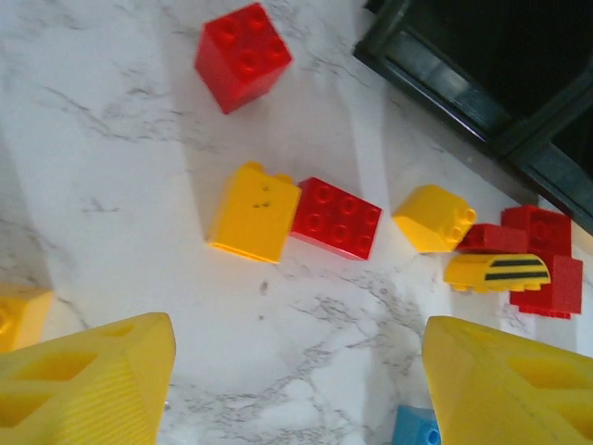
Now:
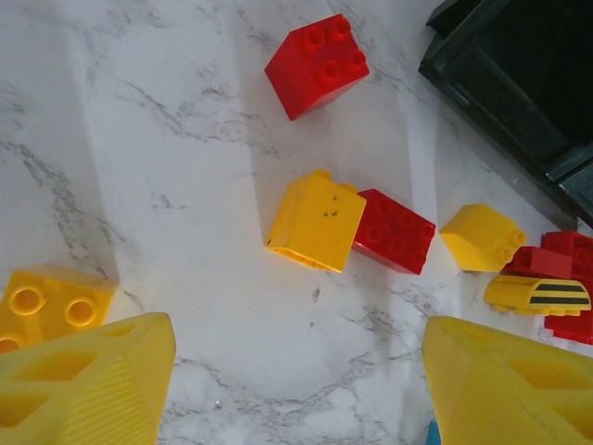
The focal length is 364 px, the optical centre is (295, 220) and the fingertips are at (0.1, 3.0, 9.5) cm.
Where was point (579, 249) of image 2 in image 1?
[537, 223]
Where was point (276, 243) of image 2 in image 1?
[211, 239]
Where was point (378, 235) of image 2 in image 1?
[318, 224]
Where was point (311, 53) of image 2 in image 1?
[227, 44]
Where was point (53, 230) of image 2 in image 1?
out of view
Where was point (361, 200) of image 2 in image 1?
[295, 189]
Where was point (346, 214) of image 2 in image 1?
[278, 204]
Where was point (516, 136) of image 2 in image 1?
[459, 113]
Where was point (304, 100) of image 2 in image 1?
[231, 93]
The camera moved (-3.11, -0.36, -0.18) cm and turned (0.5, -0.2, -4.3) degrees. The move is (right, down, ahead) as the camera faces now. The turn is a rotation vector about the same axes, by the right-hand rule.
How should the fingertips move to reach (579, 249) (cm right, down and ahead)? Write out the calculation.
Match in image 1: (537, 223)
Lens distortion: small
With the camera's turn undone = (537, 223) rotated by (-0.5, 0.2, 4.3) degrees = (538, 244)
Disparity in x = 538 - 579 = -41 px
Pixels from centre = 538 - 295 = 243 px
Depth = (focal length * move right - pixels from centre * move ahead) / disparity = (364 * (-3.11) - 243 * (-0.18)) / (-41) = (-1132.04 - (-43.74)) / (-41) = -1088.3 / (-41) = 26.5 cm
Right of the camera ~ 21.0 cm
Down from the camera ~ 2.1 cm
From the fingertips = (right, down, depth) - fingertips = (21.0, 2.1, 26.5) - (0.1, 3.0, 9.5) = (20.9, -0.9, 17.0) cm
Is that point where the fingertips would close? no
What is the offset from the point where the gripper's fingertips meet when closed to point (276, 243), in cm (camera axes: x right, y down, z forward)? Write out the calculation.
Match in image 1: (211, 239)
Lens distortion: small
With the camera's turn undone = (211, 239) rotated by (-0.5, 0.2, 4.3) degrees = (211, 236)
Disparity in x = 211 - 276 = -65 px
Pixels from centre = 211 - 295 = -84 px
Depth = (focal length * move right - pixels from centre * move ahead) / disparity = (364 * (-3.11) - (-84) * (-0.18)) / (-65) = (-1132.04 - 15.12) / (-65) = -1147.16 / (-65) = 17.6 cm
Right of the camera = (x - centre x) * depth / focal length = (276 - 295) * 17.6 / 364 = -0.9 cm
Down from the camera = (y - centre y) * depth / focal length = (243 - 220) * 17.6 / 364 = 1.1 cm
From the fingertips = (right, down, depth) - fingertips = (-0.9, 1.1, 17.6) - (0.1, 3.0, 9.5) = (-1.0, -1.9, 8.1) cm
Is that point where the fingertips would close? no
